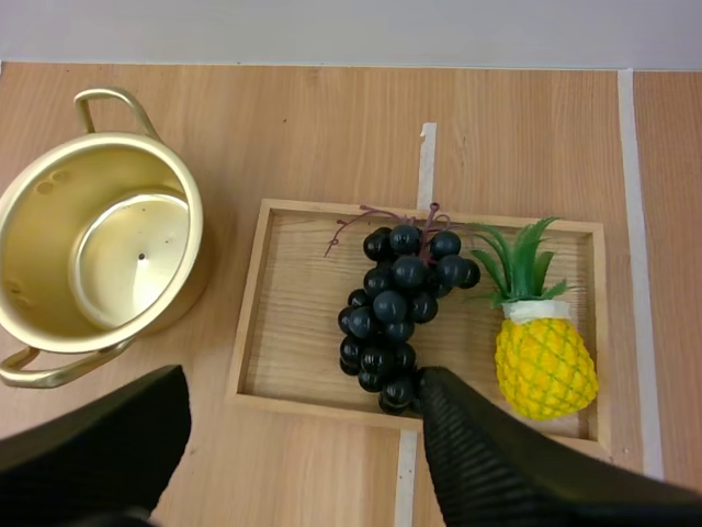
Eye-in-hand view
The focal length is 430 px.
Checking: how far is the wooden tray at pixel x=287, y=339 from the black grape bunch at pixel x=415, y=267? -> 12.1 cm
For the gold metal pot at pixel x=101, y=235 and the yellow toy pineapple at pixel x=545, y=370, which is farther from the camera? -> The gold metal pot
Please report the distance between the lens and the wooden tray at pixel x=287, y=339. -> 32.7 cm
